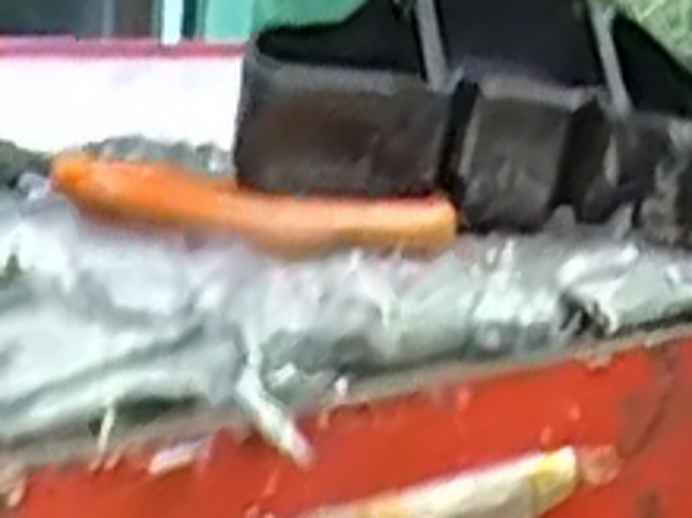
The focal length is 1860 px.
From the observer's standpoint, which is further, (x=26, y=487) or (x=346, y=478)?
(x=346, y=478)

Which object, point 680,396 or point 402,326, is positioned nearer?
point 402,326

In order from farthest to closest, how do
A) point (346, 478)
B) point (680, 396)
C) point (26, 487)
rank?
1. point (680, 396)
2. point (346, 478)
3. point (26, 487)

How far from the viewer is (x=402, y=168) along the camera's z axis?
43.8cm

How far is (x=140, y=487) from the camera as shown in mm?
308

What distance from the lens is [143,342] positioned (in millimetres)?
320

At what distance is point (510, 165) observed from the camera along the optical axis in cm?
44.1

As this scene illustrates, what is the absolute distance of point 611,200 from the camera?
43.5 cm

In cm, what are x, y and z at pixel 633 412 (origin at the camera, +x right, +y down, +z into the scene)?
(6.4, 3.4, 41.0)

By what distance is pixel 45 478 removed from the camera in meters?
0.295

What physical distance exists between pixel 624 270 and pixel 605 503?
5.2 centimetres

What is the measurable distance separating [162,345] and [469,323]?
78 mm

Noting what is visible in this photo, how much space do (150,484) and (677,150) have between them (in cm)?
17.2

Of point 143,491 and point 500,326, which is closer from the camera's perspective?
point 143,491

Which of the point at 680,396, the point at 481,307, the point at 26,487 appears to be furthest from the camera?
the point at 680,396

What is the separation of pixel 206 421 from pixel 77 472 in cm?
3.0

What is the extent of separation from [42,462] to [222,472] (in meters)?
0.038

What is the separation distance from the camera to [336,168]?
435 millimetres

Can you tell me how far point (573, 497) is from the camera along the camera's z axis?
400 mm

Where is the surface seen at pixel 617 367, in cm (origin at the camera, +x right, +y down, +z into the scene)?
(5.9, 2.4, 40.2)

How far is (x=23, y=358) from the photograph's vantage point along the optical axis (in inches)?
12.13

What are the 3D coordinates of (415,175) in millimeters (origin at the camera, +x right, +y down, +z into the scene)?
(16, -20, 439)
